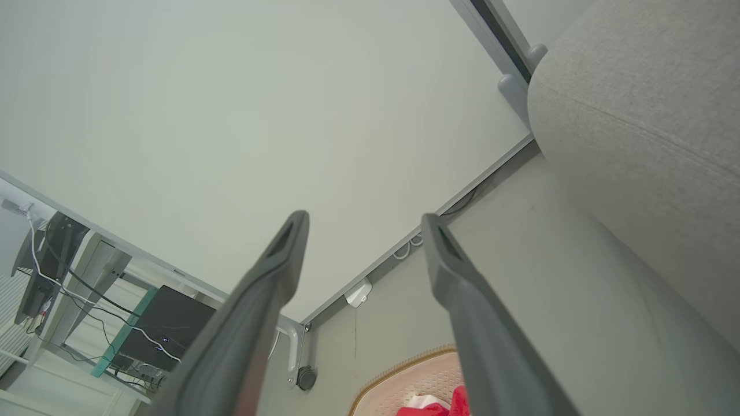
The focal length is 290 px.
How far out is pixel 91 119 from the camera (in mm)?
589

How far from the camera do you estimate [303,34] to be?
54.5 centimetres

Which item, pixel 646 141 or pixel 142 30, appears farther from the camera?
pixel 142 30

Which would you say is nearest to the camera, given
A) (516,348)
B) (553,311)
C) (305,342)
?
(516,348)

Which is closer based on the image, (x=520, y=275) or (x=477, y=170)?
(x=520, y=275)

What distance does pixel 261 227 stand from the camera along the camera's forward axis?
0.767m

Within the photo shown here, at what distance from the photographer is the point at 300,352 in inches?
35.64

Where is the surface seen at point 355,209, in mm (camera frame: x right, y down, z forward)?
(-34, 10, 761)

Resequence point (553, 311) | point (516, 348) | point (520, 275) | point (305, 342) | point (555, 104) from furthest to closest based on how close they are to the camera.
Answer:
1. point (305, 342)
2. point (520, 275)
3. point (553, 311)
4. point (555, 104)
5. point (516, 348)

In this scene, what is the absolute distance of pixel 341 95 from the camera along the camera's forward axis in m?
0.608

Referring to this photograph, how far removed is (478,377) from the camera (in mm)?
61

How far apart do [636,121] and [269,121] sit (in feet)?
1.995

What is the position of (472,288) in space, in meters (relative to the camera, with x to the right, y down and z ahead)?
(0.027, 0.021, 0.073)

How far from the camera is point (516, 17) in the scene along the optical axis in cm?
56.2

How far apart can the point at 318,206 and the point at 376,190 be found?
160 mm

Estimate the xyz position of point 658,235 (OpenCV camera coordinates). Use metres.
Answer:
(0.256, 0.026, 0.236)

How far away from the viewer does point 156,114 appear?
596 millimetres

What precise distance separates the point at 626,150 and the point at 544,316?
15.05 inches

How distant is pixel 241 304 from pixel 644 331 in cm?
55.9

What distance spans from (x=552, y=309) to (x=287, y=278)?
22.52 inches

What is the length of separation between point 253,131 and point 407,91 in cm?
35.5

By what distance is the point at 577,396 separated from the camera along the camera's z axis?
1.307ft

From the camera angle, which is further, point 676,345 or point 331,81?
point 331,81
